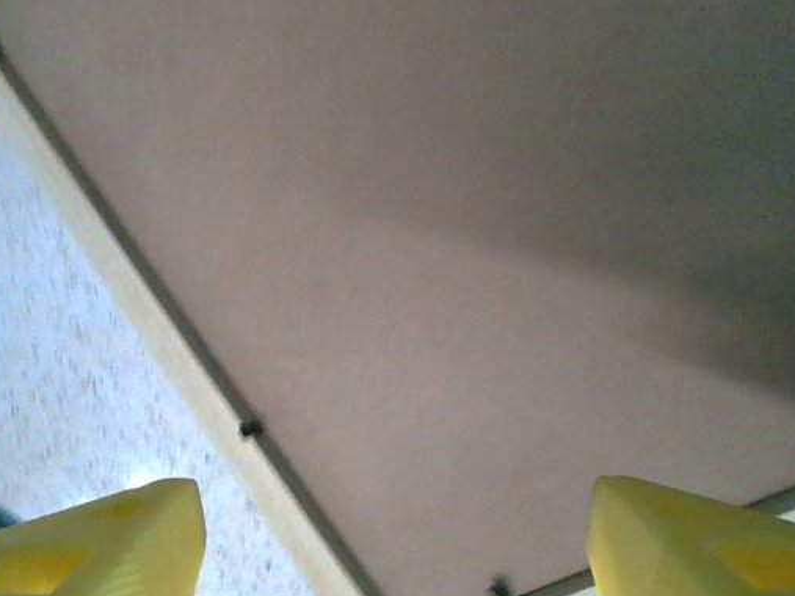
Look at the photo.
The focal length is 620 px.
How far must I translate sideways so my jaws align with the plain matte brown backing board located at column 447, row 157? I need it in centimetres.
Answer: 1.3 centimetres right
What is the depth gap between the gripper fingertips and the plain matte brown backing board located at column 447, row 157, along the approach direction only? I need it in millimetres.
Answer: About 77 millimetres
